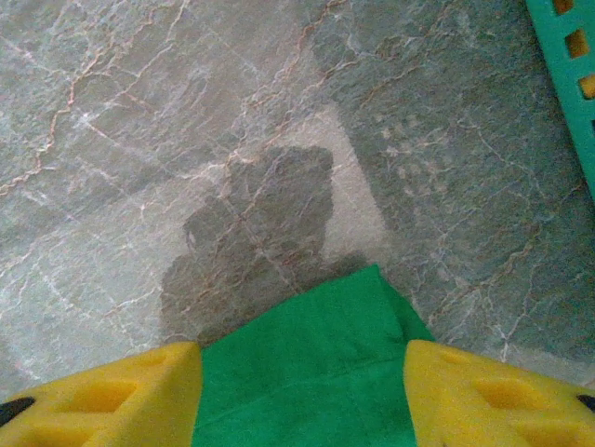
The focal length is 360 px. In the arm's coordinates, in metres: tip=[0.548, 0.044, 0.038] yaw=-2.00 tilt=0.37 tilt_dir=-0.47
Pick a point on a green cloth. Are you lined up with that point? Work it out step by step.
Green cloth: pixel (309, 374)
Where the gripper would land: (301, 338)
Gap right in the picture ≈ 0.002 m
Gap up in the picture ≈ -0.011 m
Picture right, in the arm's axes = (cos(yaw), sin(yaw)) = (cos(-2.00), sin(-2.00)) = (-0.416, -0.909)
Picture up, in the arm's axes = (-sin(yaw), cos(yaw)) = (0.909, -0.416)
Move = gap right · picture right + gap up · picture up = 0.002 · (-0.416, -0.909) + (-0.011) · (0.909, -0.416) = (-0.011, 0.003) m
Goal = tip + move = (0.548, 0.044) + (-0.011, 0.003) = (0.537, 0.047) m
Distance to move = √((-0.011)² + 0.003²) = 0.011 m
Lined up (within 0.02 m)? 0.011 < 0.02, so yes
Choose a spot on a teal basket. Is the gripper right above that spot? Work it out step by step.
Teal basket: pixel (562, 22)
Where the gripper would land: (301, 338)
Gap right in the picture ≈ 0.062 m
Gap up in the picture ≈ 0.083 m
Picture right, in the arm's axes = (cos(yaw), sin(yaw)) = (cos(-2.00), sin(-2.00)) = (-0.416, -0.909)
Picture up, in the arm's axes = (-sin(yaw), cos(yaw)) = (0.909, -0.416)
Move = gap right · picture right + gap up · picture up = 0.062 · (-0.416, -0.909) + 0.083 · (0.909, -0.416) = (0.050, -0.091) m
Goal = tip + move = (0.548, 0.044) + (0.050, -0.091) = (0.598, -0.047) m
Distance to move = √(0.050² + (-0.091)²) = 0.104 m
Lined up (within 0.02 m)? 0.104 ≥ 0.02, so no
